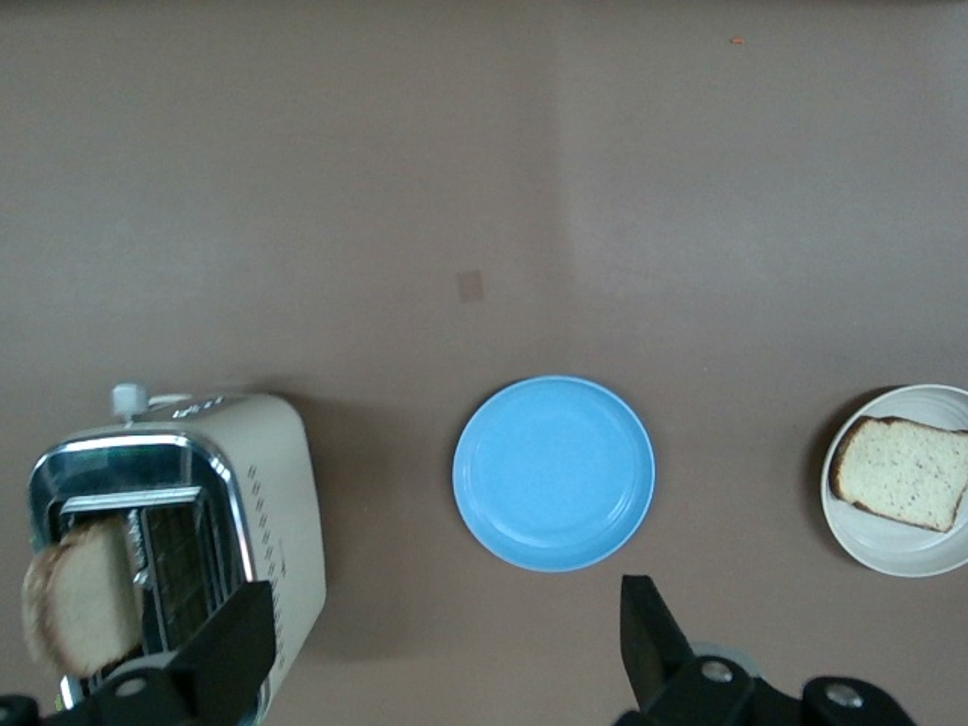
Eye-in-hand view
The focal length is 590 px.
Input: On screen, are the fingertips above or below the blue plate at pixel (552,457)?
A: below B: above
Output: A
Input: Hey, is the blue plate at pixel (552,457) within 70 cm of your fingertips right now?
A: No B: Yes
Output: B
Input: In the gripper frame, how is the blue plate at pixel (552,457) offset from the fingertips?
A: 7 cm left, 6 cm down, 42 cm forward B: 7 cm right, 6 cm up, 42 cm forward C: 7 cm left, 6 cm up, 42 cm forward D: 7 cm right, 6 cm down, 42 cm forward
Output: D
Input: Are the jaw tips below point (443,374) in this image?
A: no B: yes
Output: B
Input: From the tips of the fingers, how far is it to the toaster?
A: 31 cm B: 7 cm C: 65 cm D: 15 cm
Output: A
